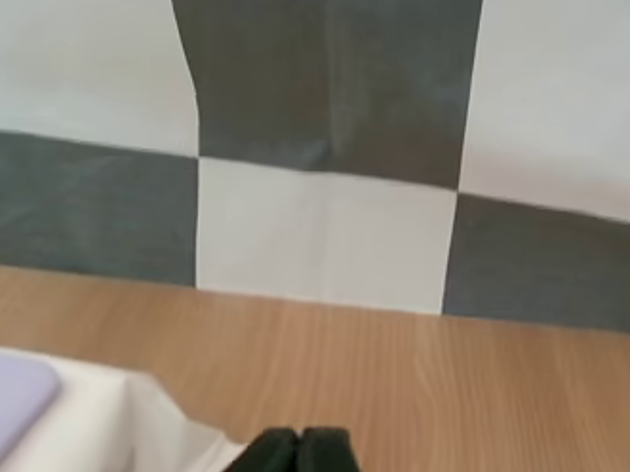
Check which of the surface at (606, 469) and the surface at (360, 345) is farther from the camera. Answer in a sentence.
Of the surface at (606, 469) and the surface at (360, 345), the one sitting further away is the surface at (360, 345).
What is the depth value of the surface at (61, 438)? Answer in a sentence.
Measured from the camera, the surface at (61, 438) is 9.6 inches away.
Estimate how far from the lens the surface at (520, 432) is. Answer in a sentence.
Along the camera's viewing axis, the surface at (520, 432) is 14.2 inches out.
How far away does the surface at (600, 436) sit from the point where this was shot? Answer in a sentence.
Measured from the camera, the surface at (600, 436) is 14.1 inches away.
